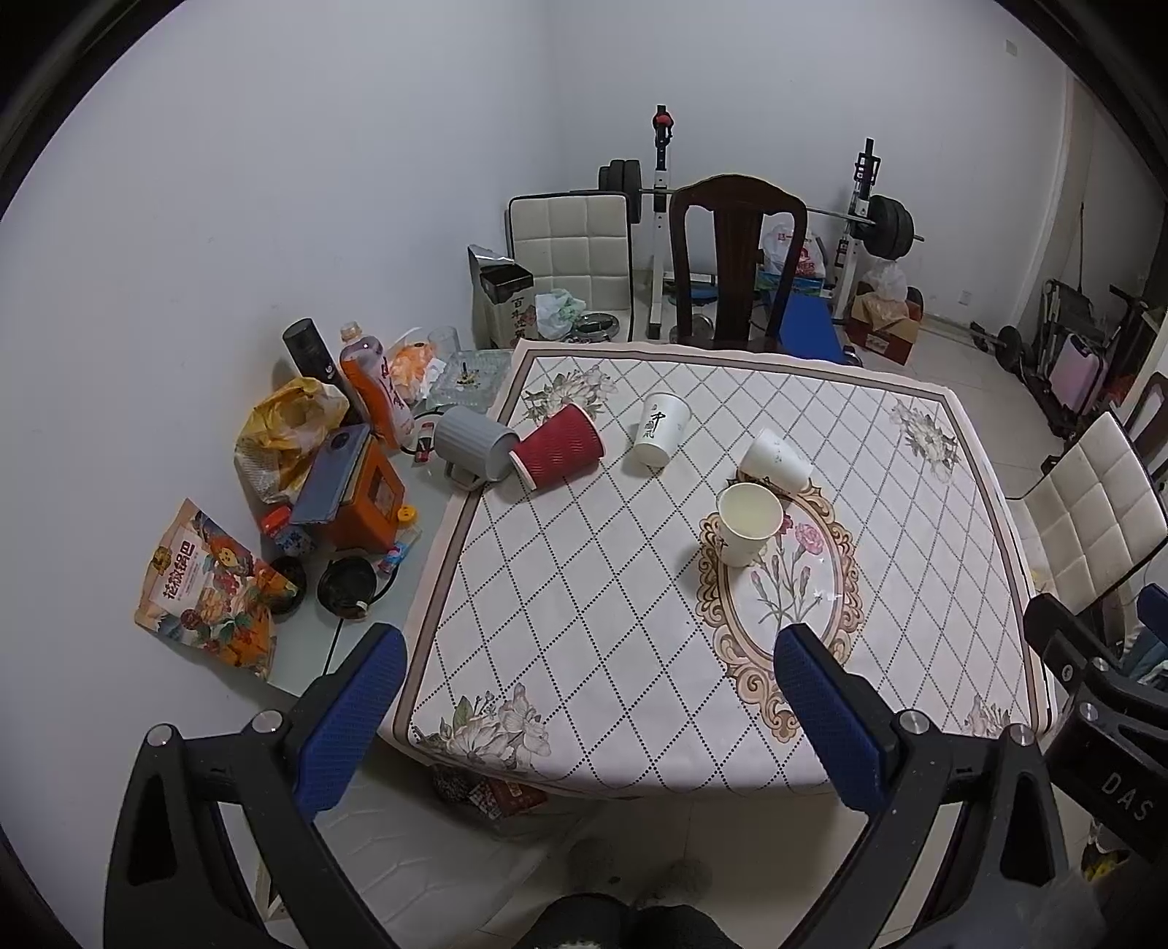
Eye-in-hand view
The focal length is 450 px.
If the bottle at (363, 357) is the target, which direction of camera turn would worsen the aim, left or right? Right.
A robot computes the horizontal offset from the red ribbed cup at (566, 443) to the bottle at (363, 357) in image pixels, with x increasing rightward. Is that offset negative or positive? Negative.
